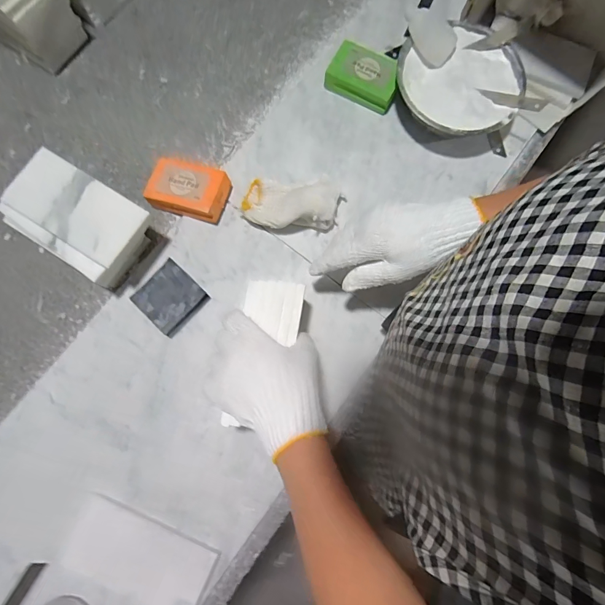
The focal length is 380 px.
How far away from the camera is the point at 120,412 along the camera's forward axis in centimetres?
43.9

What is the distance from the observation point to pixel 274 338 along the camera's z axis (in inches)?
14.94

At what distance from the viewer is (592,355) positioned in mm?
144

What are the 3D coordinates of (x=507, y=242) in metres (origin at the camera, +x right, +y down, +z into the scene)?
(0.120, -0.035, 0.219)

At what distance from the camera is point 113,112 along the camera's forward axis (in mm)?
526

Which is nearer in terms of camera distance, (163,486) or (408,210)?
(408,210)

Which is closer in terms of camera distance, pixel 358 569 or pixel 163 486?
pixel 358 569

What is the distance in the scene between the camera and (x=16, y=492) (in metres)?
0.424

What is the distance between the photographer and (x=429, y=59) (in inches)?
19.63

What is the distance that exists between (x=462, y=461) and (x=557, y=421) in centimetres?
4.9

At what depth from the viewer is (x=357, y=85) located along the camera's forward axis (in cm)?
50.4

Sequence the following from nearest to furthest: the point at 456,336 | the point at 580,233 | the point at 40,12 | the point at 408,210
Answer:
the point at 580,233 < the point at 456,336 < the point at 408,210 < the point at 40,12

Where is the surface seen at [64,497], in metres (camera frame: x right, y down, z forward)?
(-0.268, 0.219, 0.422)

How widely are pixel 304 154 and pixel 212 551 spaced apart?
0.492m

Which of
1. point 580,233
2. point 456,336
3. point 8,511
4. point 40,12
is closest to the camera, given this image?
point 580,233

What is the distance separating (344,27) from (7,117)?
50.1 centimetres

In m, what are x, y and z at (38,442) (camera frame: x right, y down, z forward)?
(-0.304, 0.162, 0.432)

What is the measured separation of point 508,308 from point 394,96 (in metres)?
0.424

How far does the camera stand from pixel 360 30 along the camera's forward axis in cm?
56.4

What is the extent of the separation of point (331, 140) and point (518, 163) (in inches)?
10.72

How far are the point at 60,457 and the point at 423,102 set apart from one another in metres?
0.612

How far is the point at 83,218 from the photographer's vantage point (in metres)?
0.415
